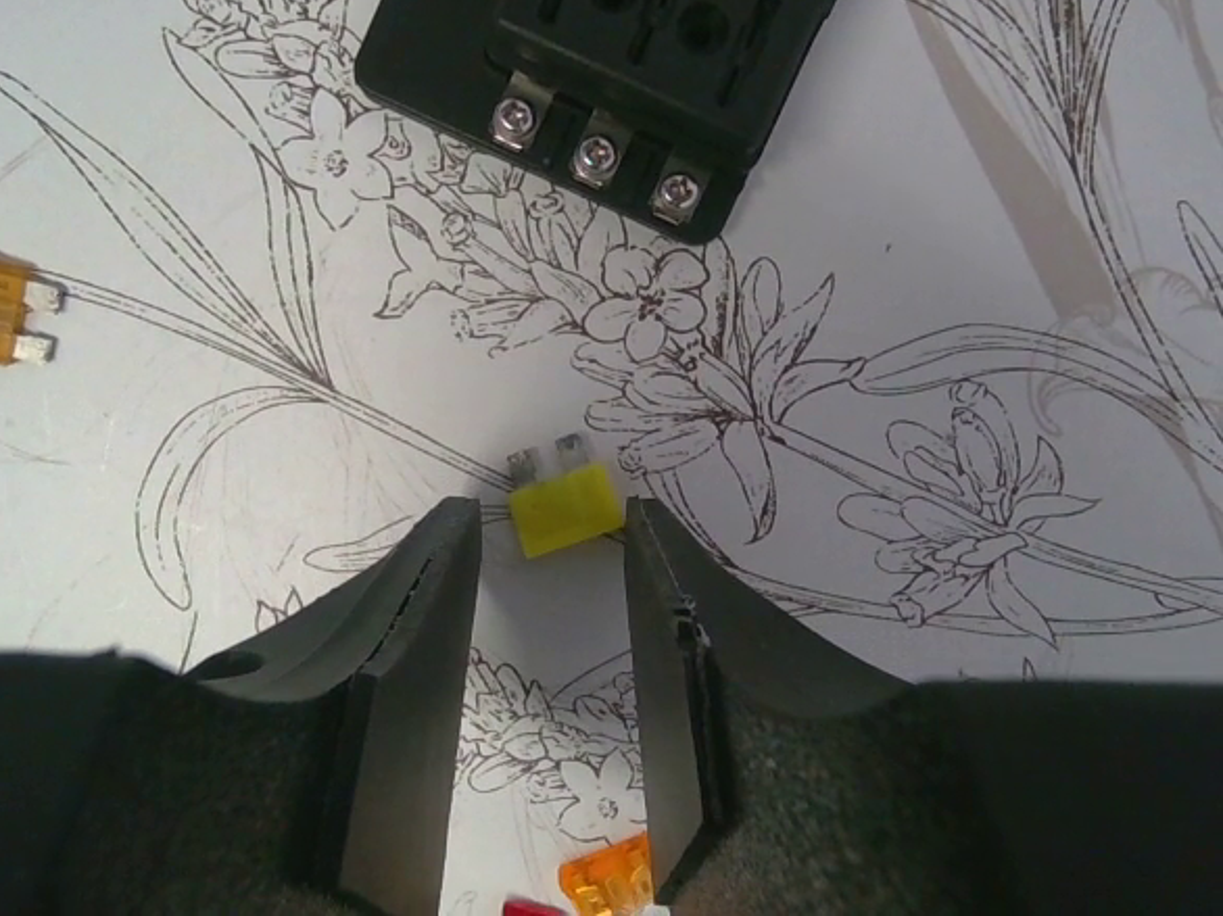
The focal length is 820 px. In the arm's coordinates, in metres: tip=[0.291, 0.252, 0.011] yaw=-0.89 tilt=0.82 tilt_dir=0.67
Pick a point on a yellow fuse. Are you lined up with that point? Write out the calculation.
Yellow fuse: pixel (562, 510)
Going straight down, the gripper lands at: (530, 517)
Gap right in the picture ≈ 0.006 m
Gap up in the picture ≈ 0.001 m
Picture right, in the arm's axes = (cos(yaw), sin(yaw)) = (cos(-0.89), sin(-0.89)) = (0.629, -0.777)
Picture up, in the arm's axes = (-sin(yaw), cos(yaw)) = (0.777, 0.629)
Move = gap right × picture right + gap up × picture up = 0.006 × (0.629, -0.777) + 0.001 × (0.777, 0.629) = (0.005, -0.004) m
New position = tip + move = (0.291, 0.252) + (0.005, -0.004) = (0.296, 0.248) m
Length of the move = √(0.005² + (-0.004)²) = 0.006 m
Lined up (within 0.02 m)? 0.006 < 0.02, so yes
